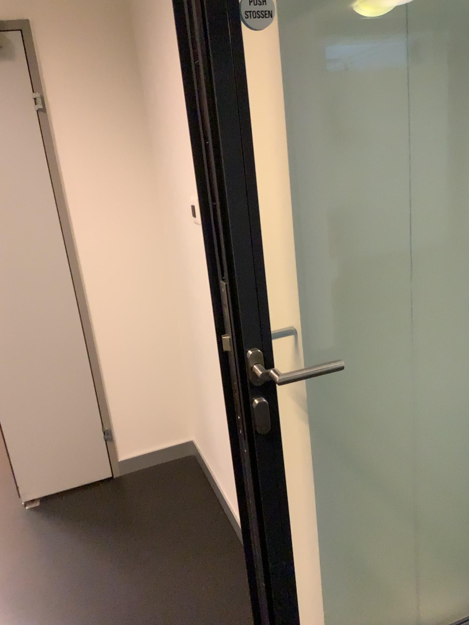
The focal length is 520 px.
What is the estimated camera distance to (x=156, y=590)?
184cm

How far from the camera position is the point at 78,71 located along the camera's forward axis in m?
2.12

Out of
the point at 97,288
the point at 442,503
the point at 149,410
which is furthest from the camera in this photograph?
the point at 149,410

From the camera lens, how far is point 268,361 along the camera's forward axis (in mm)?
961

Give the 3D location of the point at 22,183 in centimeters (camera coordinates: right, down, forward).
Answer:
(-87, -50, 214)

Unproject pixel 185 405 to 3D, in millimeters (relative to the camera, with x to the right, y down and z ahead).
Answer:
(-238, 496, 2596)

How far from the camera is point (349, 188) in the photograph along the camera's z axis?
1.08 meters

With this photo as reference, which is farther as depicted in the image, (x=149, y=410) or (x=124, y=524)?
(x=149, y=410)

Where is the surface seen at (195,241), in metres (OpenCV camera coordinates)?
(-0.15, -0.25, 2.01)

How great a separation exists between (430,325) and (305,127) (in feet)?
1.81

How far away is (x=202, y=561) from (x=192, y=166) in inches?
61.7

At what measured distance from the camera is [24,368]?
231cm

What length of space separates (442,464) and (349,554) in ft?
1.08

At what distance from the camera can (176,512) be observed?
224 cm

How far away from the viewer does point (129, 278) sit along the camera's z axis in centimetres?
241

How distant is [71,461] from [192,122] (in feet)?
6.73

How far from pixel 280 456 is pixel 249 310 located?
322mm

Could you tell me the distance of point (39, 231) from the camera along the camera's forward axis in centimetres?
220

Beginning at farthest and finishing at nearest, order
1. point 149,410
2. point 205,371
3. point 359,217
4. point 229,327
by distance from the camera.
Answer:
1. point 149,410
2. point 205,371
3. point 359,217
4. point 229,327

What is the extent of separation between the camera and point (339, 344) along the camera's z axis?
45.7 inches

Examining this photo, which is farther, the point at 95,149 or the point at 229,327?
the point at 95,149

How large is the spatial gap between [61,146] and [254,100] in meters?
1.34
